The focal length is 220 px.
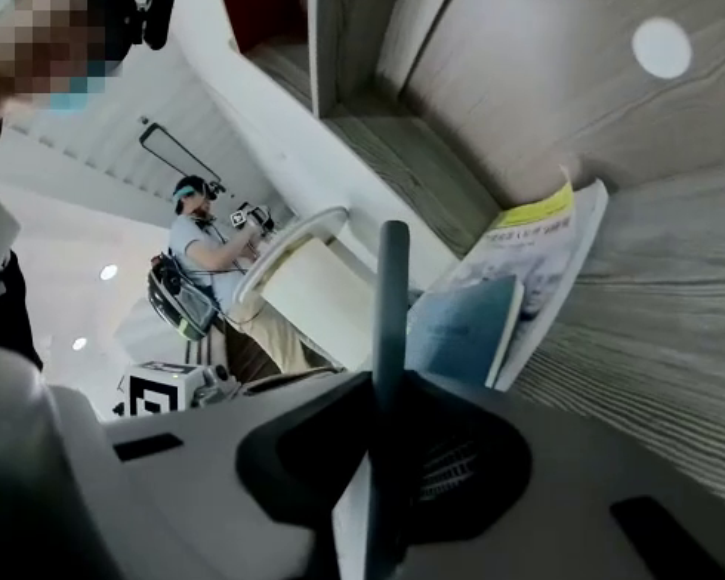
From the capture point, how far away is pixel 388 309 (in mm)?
103

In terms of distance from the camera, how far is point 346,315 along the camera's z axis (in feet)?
2.416

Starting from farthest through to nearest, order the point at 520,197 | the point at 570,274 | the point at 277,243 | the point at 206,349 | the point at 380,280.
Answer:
1. the point at 206,349
2. the point at 277,243
3. the point at 520,197
4. the point at 570,274
5. the point at 380,280

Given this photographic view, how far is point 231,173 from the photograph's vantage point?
2.838 meters

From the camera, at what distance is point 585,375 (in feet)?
0.325

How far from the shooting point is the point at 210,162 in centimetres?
232.7

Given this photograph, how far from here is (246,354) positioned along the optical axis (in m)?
3.363

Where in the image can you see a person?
[190,261]

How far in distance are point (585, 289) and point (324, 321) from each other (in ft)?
2.234

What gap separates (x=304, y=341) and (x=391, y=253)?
39.19 inches

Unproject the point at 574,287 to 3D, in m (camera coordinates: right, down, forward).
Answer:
(0.179, 0.003, 0.141)

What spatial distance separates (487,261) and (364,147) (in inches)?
9.44

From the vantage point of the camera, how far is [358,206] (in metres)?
1.009

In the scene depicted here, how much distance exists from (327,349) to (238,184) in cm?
359.1

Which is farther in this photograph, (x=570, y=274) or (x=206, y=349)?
(x=206, y=349)

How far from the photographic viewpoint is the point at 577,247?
5.69 inches

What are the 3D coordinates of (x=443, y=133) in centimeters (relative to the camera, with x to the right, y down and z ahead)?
(12.4, -24.9, 29.1)

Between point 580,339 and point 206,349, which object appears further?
point 206,349
